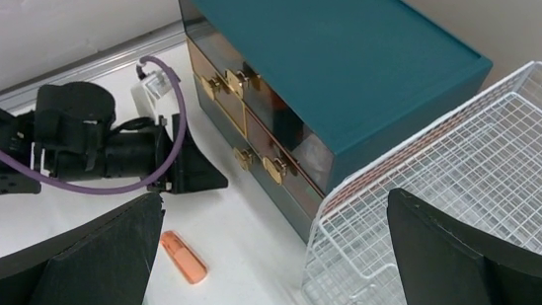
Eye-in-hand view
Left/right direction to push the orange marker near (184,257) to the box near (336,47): right.
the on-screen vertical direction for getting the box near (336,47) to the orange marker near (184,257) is down
